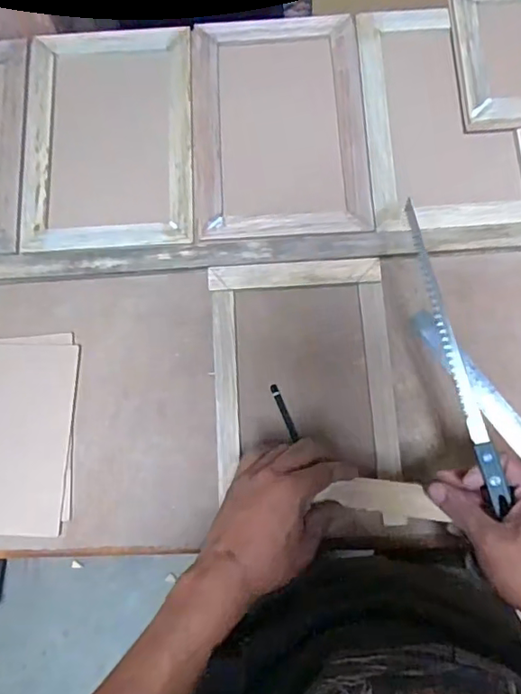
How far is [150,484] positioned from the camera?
2.004 ft

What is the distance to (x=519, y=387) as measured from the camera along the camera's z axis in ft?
2.003

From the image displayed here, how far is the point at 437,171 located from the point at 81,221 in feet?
1.412

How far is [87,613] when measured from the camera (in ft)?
4.372

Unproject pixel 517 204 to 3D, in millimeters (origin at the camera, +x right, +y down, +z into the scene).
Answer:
(298, -166, 641)

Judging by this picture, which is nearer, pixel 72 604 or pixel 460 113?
pixel 460 113

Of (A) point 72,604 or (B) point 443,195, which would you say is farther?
(A) point 72,604

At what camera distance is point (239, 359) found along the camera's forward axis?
0.627 metres

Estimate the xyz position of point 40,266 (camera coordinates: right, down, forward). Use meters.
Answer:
(-0.261, -0.095, 0.654)

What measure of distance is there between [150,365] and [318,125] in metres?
0.366

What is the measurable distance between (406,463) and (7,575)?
109.8 centimetres

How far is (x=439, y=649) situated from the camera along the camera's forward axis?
1.124 feet

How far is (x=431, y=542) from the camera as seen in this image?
0.569m

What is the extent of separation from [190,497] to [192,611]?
207 millimetres

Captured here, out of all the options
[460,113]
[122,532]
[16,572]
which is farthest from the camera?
[16,572]

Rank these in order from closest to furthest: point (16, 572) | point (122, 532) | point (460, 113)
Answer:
point (122, 532), point (460, 113), point (16, 572)

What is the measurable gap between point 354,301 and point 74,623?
44.90 inches

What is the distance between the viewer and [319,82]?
704mm

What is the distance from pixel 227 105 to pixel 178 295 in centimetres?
25.7

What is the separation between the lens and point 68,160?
0.689 m

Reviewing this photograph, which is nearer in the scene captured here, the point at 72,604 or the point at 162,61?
the point at 162,61

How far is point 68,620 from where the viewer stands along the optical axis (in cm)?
132.6

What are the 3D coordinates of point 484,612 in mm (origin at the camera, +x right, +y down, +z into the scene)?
(217, 257, 536)
